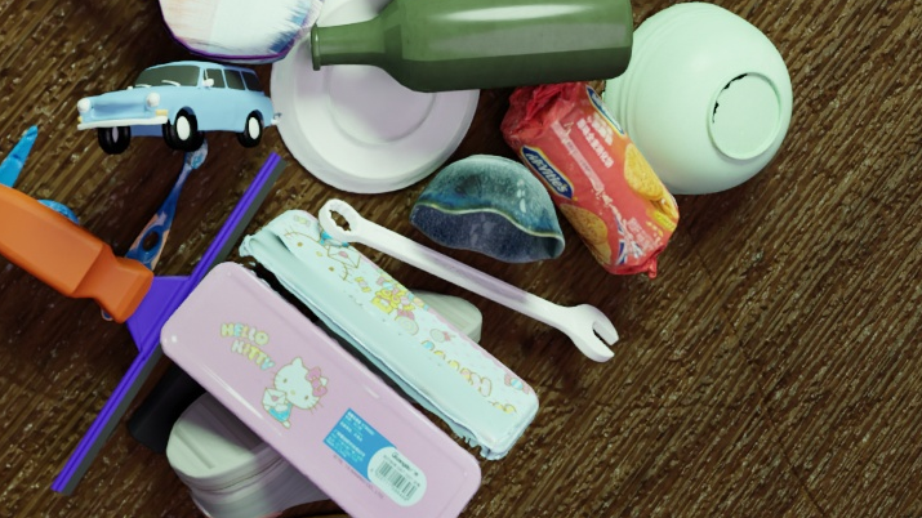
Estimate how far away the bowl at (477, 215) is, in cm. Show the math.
Edge pixels: (412, 206), (565, 245)
Physical span: about 11.0 cm
Span in the image = sqrt((565 - 412)^2 + (245 - 206)^2) = 158 px
Focal length: about 1180 px
Distance from the camera = focal length * physical span / span in the image = 1180 * 11.0 / 158 = 82.2 cm
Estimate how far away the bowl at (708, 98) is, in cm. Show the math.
Edge pixels: (646, 19), (762, 169)
Physical span: about 14.2 cm
Span in the image = sqrt((762 - 646)^2 + (169 - 19)^2) = 190 px
Distance from the camera = focal length * physical span / span in the image = 1180 * 14.2 / 190 = 88.2 cm
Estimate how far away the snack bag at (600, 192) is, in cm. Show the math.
Edge pixels: (515, 90), (656, 275)
Physical span: about 16.8 cm
Span in the image = sqrt((656 - 515)^2 + (275 - 90)^2) = 233 px
Distance from the camera = focal length * physical span / span in the image = 1180 * 16.8 / 233 = 85.1 cm
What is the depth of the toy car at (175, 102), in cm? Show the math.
Edge pixels: (78, 114), (270, 100)
Physical span: about 11.6 cm
Span in the image = sqrt((270 - 78)^2 + (114 - 100)^2) = 193 px
Distance from the camera = focal length * physical span / span in the image = 1180 * 11.6 / 193 = 70.9 cm
